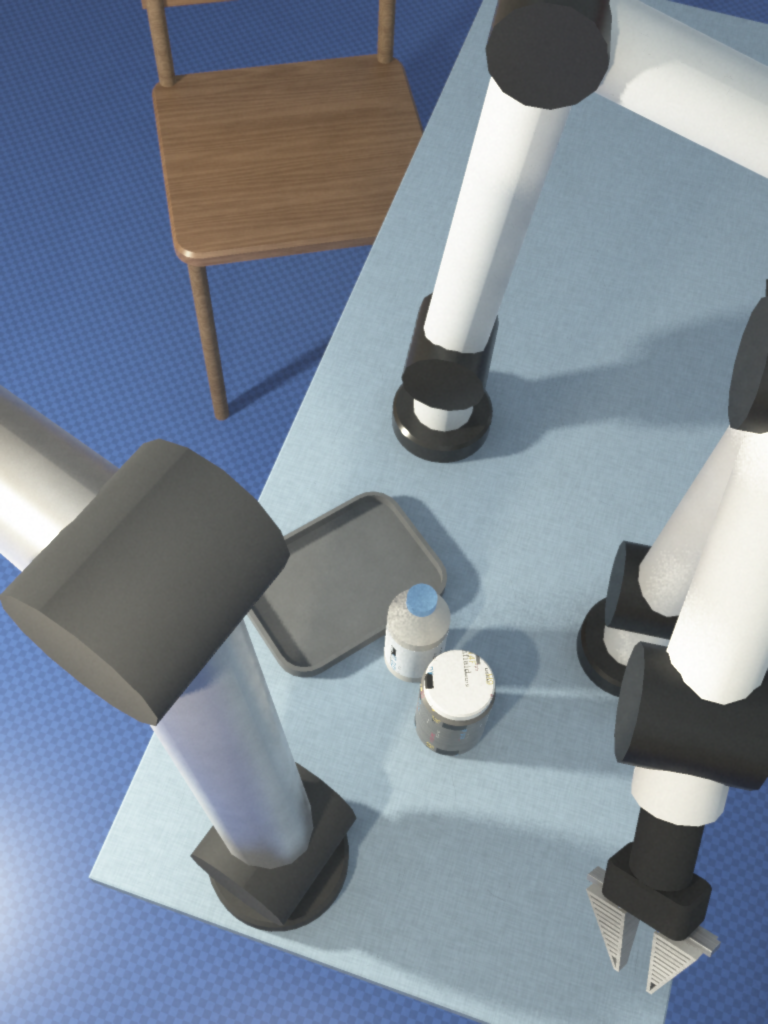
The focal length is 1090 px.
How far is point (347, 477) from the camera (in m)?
1.304
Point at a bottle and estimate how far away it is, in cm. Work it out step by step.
Position in the image: (415, 632)
Edges: (386, 629), (446, 637)
Apparent size = sqrt((446 - 386)^2 + (637 - 629)^2) = 61 px
Actual size ≈ 6.1 cm
Depth = focal length * actual size / apparent size = 1090 * 6.1 / 61 = 109.0 cm
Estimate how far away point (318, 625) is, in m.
1.206
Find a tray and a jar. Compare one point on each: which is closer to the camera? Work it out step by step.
Tray: pixel (342, 583), depth ≈ 123.2 cm
Jar: pixel (454, 702), depth ≈ 104.1 cm
Compare the depths: 104.1 < 123.2
Closer: jar
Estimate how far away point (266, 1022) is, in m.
1.579
